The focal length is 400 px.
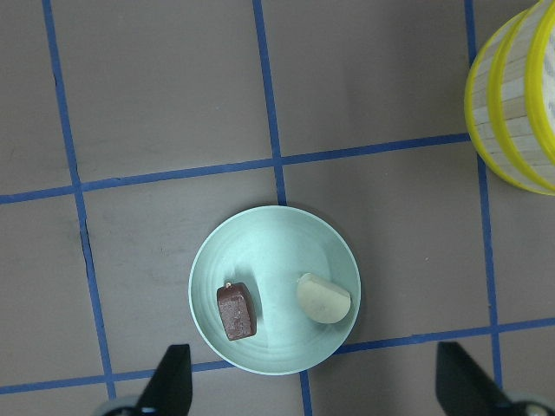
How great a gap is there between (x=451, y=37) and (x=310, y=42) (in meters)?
0.163

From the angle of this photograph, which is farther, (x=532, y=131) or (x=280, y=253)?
(x=280, y=253)

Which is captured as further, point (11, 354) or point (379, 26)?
point (11, 354)

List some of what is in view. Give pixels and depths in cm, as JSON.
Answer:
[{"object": "plate", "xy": [268, 242], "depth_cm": 48.0}]

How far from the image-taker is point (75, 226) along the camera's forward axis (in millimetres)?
483

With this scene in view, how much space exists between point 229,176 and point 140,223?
121mm

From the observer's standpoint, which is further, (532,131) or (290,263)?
(290,263)

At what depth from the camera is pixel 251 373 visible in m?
0.498

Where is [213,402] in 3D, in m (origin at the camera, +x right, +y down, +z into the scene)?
(-0.082, 0.241, 0.501)

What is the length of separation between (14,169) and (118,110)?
14.4 centimetres

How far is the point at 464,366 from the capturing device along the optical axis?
0.415 feet

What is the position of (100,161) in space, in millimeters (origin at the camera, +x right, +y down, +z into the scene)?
(-213, -57, 476)

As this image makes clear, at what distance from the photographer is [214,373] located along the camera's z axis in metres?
0.498

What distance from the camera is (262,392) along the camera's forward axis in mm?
500

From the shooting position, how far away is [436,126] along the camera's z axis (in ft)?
1.548

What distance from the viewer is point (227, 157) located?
476 millimetres

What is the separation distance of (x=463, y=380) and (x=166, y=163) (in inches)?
16.33

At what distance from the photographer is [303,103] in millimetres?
471
